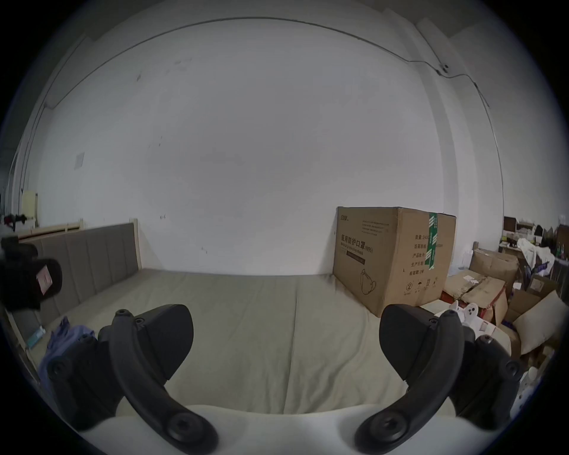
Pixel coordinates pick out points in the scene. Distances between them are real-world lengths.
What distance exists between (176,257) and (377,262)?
1.250m

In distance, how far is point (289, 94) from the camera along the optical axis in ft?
3.350

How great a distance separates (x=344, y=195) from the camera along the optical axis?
1154mm

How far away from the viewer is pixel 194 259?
106.1cm

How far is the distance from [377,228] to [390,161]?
86.3 cm

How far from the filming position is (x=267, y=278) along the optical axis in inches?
41.91

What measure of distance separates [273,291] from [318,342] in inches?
17.23

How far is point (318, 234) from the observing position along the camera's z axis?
116.1cm

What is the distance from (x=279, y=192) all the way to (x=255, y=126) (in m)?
0.510

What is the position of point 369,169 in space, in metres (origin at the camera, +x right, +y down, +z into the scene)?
(0.658, -0.449, 1.154)

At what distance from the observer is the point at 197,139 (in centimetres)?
98.1

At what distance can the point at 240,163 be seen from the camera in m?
1.043

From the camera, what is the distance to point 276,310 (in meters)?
0.698

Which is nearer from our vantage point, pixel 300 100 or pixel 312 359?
pixel 312 359

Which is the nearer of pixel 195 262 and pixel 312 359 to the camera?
pixel 312 359

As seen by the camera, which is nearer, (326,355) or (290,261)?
(326,355)

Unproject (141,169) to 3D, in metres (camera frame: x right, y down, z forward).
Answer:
(-1.098, -0.449, 0.933)

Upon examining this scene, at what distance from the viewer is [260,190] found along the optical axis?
1.079 m

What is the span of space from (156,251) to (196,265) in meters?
0.347

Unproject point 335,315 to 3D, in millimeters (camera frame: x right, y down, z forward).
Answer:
(224, 385, 650)

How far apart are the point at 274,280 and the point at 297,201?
0.538 meters
